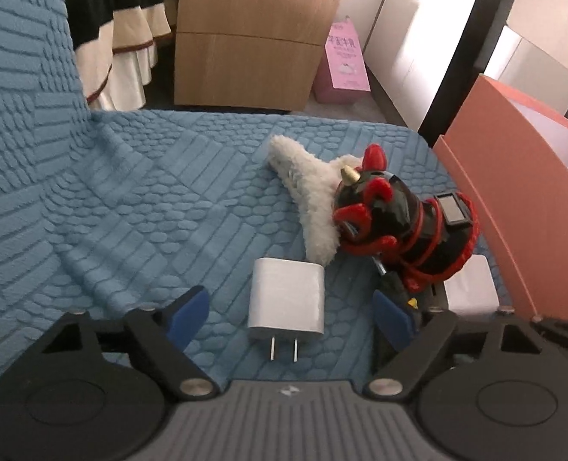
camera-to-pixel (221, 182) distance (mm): 265
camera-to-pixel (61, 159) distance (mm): 225
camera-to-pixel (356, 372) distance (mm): 193
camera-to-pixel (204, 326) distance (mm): 193
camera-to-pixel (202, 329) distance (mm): 192
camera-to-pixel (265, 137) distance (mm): 306
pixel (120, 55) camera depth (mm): 487
